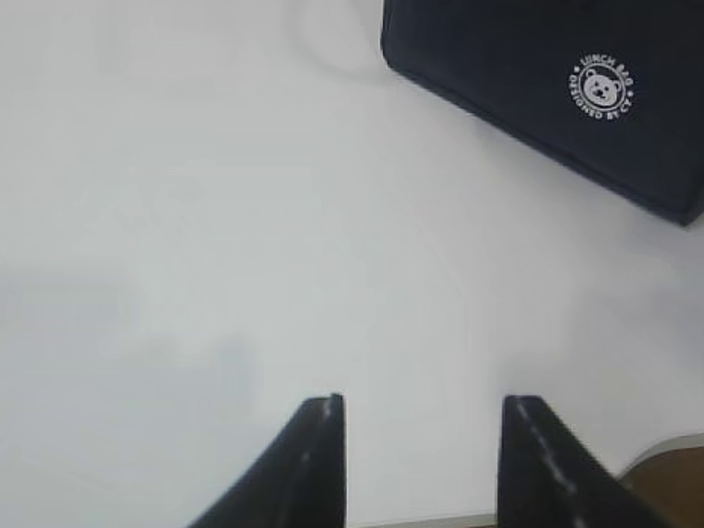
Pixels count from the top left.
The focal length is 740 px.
The straight-line distance between the gripper tips and the bag at (644,49) is 239 mm.
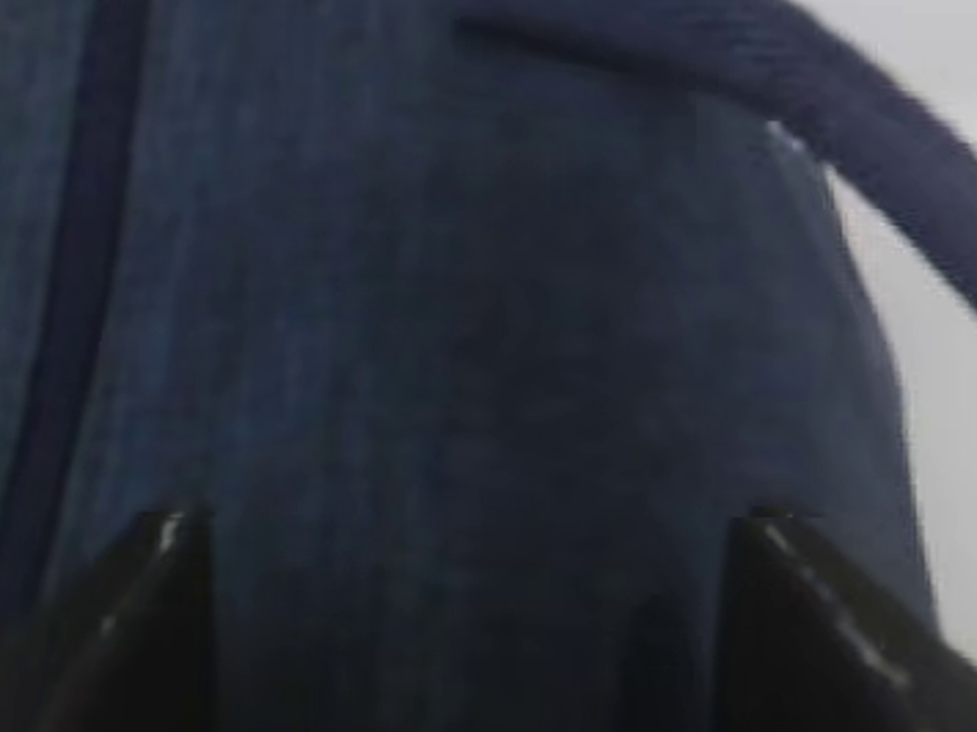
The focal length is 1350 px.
The straight-line distance between the gripper tips and the zipper at (114,70) is 71 mm.
